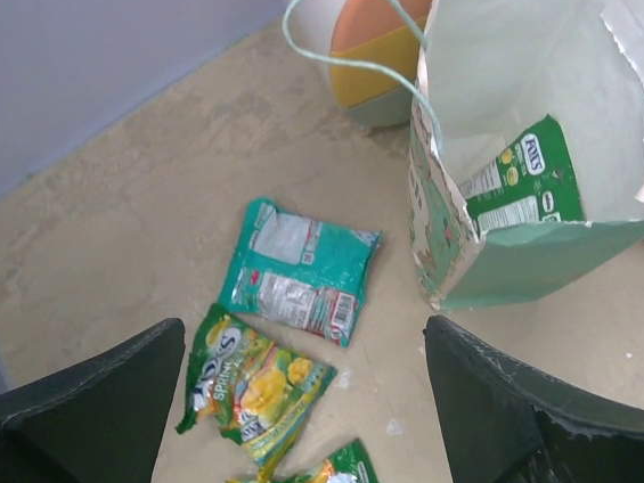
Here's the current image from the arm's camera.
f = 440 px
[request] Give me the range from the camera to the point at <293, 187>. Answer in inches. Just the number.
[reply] 21.6
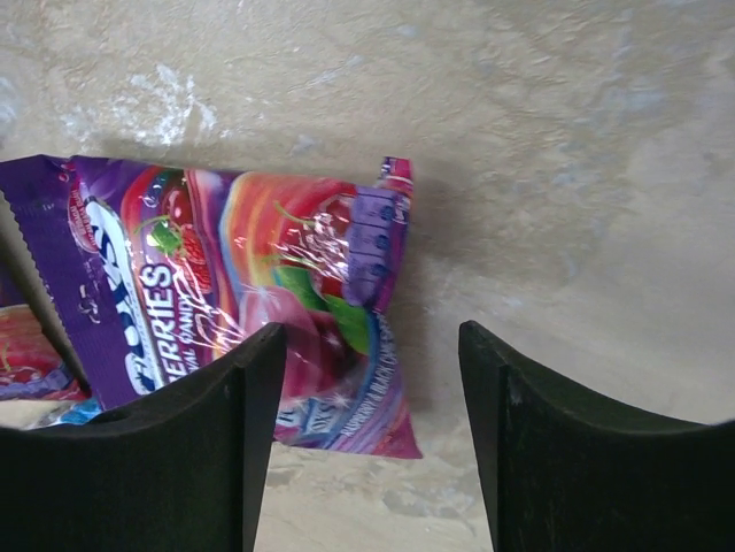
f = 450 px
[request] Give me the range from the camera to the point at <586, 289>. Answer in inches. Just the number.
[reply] 6.5
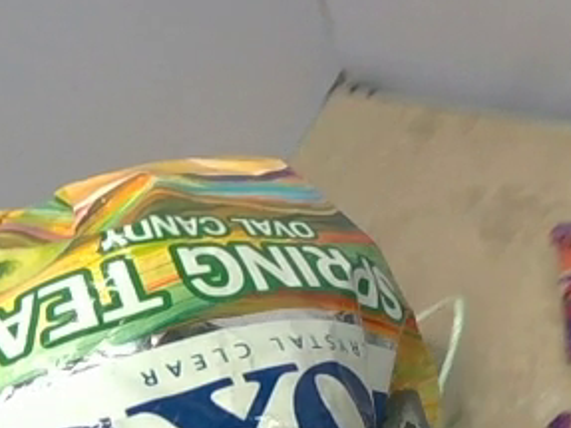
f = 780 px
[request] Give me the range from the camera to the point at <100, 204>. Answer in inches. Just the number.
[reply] 5.1
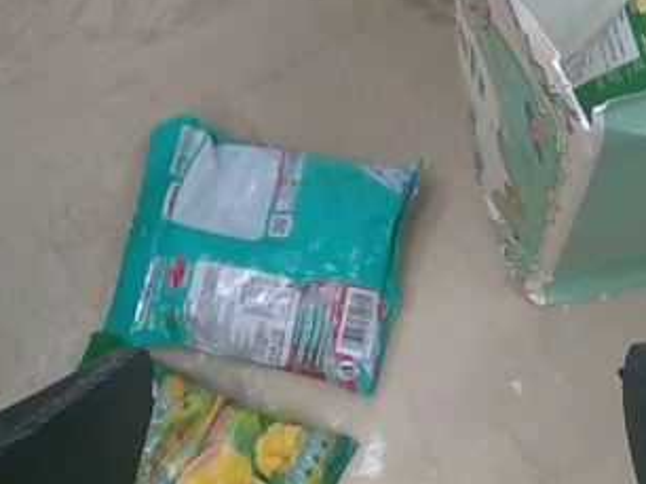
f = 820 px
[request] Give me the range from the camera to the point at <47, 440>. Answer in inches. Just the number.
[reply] 4.5
